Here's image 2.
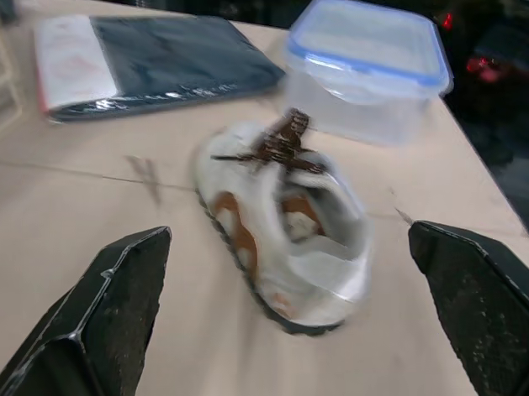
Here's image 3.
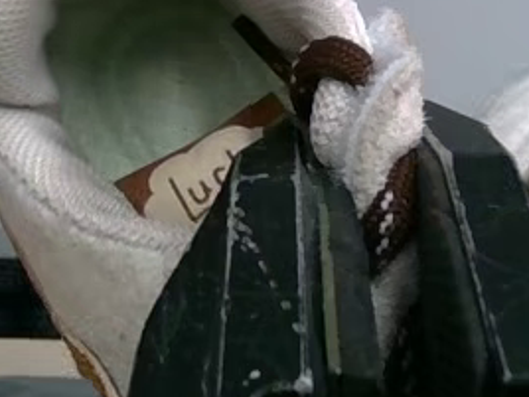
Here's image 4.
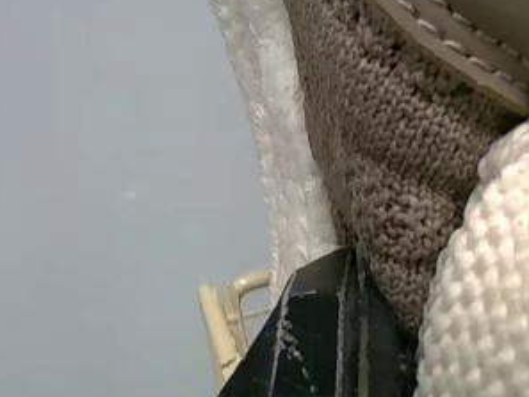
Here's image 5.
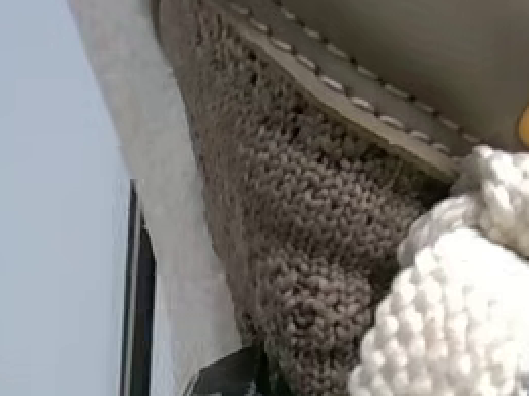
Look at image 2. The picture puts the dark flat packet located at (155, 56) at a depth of 33.6 centimetres.
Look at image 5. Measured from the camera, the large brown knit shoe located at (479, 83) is 7.4 centimetres away.
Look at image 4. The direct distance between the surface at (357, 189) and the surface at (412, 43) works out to 1.8 centimetres.
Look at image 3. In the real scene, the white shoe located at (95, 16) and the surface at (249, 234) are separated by 5.1 centimetres, point to point.
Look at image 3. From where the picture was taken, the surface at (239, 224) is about 7.0 centimetres away.
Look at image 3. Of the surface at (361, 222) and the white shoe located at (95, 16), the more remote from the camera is the white shoe located at (95, 16).
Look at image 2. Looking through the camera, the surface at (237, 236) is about 18.7 centimetres away.
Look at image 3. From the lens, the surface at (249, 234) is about 6.9 centimetres away.
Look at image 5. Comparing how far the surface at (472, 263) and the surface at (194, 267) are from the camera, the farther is the surface at (194, 267).
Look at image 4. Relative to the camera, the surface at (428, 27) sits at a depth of 6.7 centimetres.
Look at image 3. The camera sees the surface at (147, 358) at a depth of 6.4 centimetres.
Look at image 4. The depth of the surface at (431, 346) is 6.2 centimetres.
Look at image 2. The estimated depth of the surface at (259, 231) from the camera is 16.9 centimetres.
